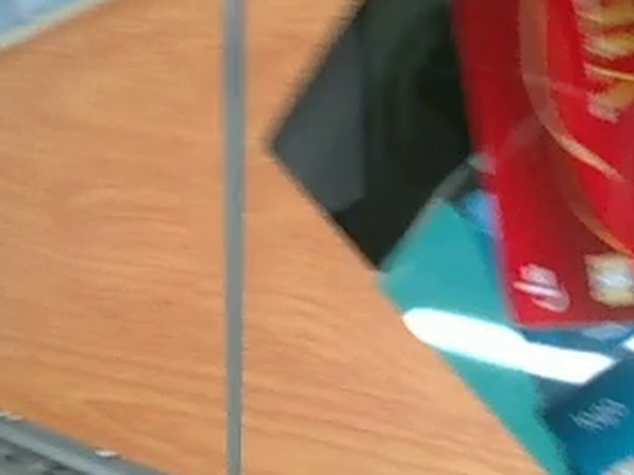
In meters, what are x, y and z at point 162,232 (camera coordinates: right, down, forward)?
(-0.054, -0.001, 0.308)

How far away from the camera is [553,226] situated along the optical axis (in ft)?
0.721

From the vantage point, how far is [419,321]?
0.822ft

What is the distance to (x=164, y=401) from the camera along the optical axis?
1.075 ft

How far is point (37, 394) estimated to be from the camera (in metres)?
0.379

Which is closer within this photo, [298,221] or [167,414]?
[298,221]

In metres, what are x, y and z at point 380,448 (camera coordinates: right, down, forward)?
(0.019, 0.064, 0.271)

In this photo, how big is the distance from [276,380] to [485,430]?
7.4 centimetres

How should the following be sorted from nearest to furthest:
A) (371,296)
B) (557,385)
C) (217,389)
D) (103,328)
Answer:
(557,385) < (371,296) < (217,389) < (103,328)

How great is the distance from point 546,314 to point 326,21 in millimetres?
97

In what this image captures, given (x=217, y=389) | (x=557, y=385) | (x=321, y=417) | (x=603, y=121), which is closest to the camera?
(x=603, y=121)

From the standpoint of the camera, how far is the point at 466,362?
244 millimetres

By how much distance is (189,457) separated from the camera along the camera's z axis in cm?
32.6

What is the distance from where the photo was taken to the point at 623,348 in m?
0.216

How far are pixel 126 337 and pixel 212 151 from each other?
90 mm

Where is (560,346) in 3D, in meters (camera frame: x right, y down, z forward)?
(0.059, 0.027, 0.226)

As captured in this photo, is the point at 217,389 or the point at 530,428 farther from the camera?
the point at 217,389

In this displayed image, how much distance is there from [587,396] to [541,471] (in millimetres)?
29

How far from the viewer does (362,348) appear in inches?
10.49

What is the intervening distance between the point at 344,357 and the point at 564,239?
81mm

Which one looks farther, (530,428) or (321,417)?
(321,417)

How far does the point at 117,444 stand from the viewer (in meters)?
0.352

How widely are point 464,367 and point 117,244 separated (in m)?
0.142
